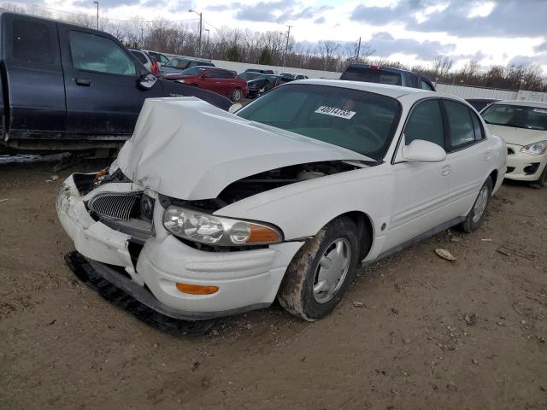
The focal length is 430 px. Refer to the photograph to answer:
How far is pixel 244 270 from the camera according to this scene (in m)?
2.27

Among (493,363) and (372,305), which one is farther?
(372,305)

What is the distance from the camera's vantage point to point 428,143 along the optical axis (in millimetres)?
3086

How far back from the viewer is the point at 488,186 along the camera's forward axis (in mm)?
4871

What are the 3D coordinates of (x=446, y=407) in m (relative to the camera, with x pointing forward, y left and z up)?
(2.22, -0.90, -1.05)

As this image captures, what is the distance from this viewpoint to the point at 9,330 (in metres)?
2.46

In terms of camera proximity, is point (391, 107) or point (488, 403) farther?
point (391, 107)

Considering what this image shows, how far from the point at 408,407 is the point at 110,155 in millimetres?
4940

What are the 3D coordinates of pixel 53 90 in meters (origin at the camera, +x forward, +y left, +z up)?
(4.77, 2.46, 1.28)

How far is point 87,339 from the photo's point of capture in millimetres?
2457

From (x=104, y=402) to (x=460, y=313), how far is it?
2448 mm

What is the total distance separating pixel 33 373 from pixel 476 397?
232cm

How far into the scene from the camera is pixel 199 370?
232 centimetres

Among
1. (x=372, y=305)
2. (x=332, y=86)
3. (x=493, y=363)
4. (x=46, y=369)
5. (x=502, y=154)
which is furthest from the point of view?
(x=502, y=154)

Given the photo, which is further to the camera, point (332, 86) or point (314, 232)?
point (332, 86)

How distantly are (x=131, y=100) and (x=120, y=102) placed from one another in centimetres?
15

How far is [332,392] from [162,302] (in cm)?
101

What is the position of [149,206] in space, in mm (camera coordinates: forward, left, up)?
(2719, 791, -8)

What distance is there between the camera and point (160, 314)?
253 centimetres

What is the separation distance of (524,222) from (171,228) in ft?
16.4

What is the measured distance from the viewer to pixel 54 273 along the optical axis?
309 cm

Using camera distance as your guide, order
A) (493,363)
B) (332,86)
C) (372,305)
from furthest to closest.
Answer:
(332,86) > (372,305) > (493,363)

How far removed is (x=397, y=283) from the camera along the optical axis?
3.51 metres
